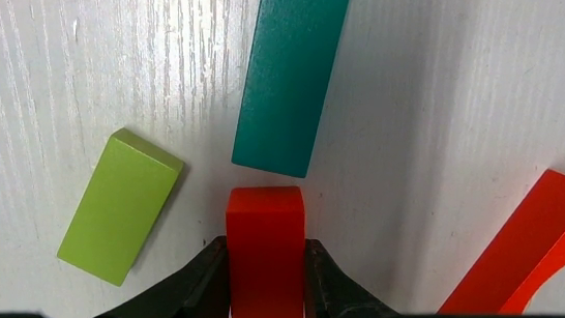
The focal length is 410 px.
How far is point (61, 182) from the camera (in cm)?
14.4
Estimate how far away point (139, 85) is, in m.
0.13
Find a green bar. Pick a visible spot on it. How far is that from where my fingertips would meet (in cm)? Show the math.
Where the fingertips would meet: pixel (268, 248), depth ~ 14.9 cm
Green bar: pixel (136, 175), depth ~ 13.1 cm
Ahead = object depth - fingertip depth = 13.1 - 14.9 = -1.8 cm
Right of the fingertips ~ -4.2 cm
Down from the fingertips ~ -2.6 cm
Straight-line distance = sqrt(ahead**2 + right**2 + down**2) = sqrt((-1.8)**2 + (-4.2)**2 + (-2.6)**2) = 5.3 cm
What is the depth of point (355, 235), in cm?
15.4
